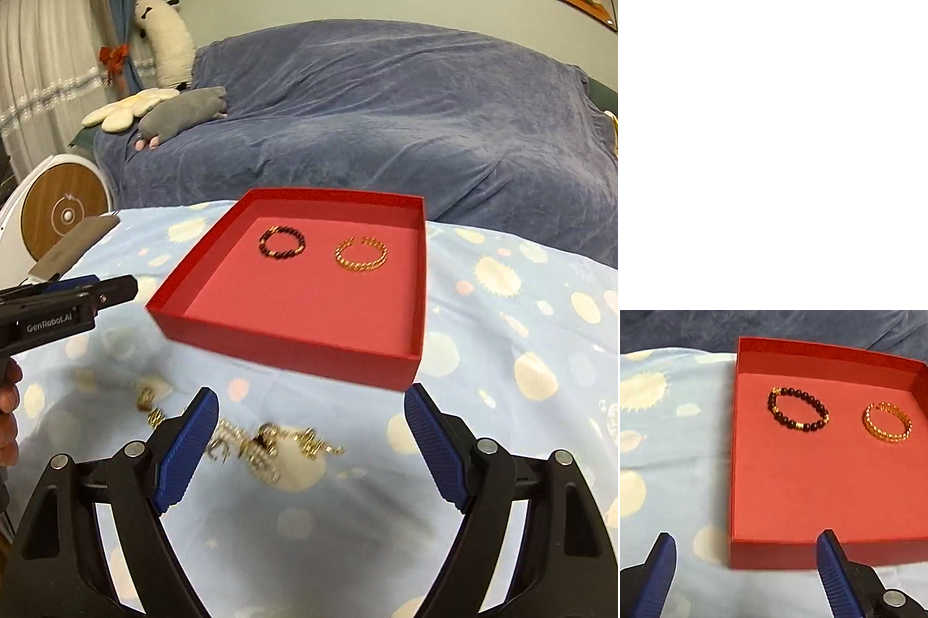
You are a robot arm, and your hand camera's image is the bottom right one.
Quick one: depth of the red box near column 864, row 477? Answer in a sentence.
Its depth is about 27.8 cm.
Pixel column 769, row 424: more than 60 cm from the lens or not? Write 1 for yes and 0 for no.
0
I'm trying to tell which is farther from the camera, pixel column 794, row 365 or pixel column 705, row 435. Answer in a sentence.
Pixel column 794, row 365 is the farther one.
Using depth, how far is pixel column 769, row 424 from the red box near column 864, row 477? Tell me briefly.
Roughly 10.6 cm in a straight line.
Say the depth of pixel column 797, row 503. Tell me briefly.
Roughly 24.9 cm from the viewpoint.
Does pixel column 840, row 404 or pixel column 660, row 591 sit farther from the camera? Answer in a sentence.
Pixel column 840, row 404 is the more distant one.
